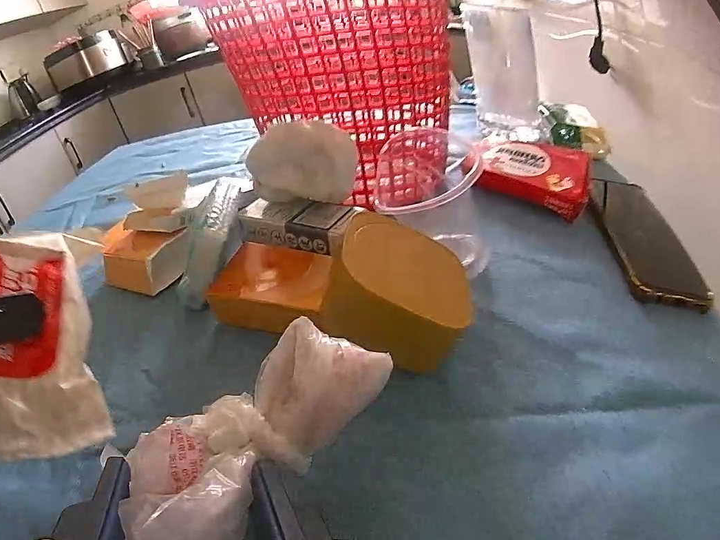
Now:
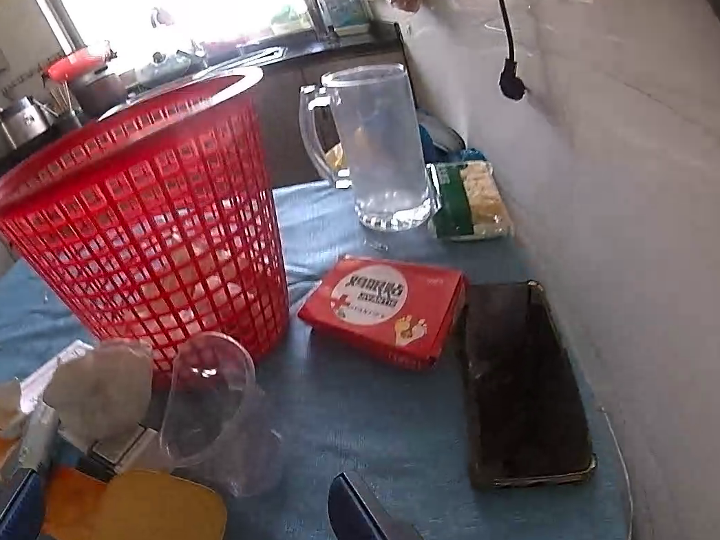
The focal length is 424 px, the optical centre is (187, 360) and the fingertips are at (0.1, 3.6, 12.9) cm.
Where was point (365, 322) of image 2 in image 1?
[521, 174]
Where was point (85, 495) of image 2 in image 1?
[282, 266]
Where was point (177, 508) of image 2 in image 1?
[419, 251]
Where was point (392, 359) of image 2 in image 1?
[548, 202]
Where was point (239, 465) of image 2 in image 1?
[465, 225]
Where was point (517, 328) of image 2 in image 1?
[633, 208]
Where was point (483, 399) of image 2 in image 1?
[624, 239]
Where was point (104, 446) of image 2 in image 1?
[309, 218]
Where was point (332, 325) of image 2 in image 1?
[494, 173]
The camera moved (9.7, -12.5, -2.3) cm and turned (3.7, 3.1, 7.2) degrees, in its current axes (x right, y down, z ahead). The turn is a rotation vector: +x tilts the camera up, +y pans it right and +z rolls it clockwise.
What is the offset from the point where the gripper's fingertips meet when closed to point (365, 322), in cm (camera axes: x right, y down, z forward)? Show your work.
In image 1: (521, 174)
Lens distortion: too large to triangulate
Depth by eye ~ 25.9 cm
Right of the camera ~ 11.7 cm
Down from the camera ~ -2.5 cm
From the fingertips = (right, down, depth) - fingertips = (11.7, -2.5, 25.9) - (0.1, 3.6, 12.9) = (11.6, -6.1, 13.0) cm
Between the fingers? no
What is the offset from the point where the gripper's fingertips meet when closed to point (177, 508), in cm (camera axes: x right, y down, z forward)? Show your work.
In image 1: (419, 251)
Lens distortion: too large to triangulate
Depth by eye ~ 20.2 cm
Right of the camera ~ -0.5 cm
Down from the camera ~ 7.4 cm
From the fingertips = (right, down, depth) - fingertips = (-0.5, 7.4, 20.2) - (0.1, 3.6, 12.9) = (-0.6, 3.8, 7.3) cm
Between the fingers? no
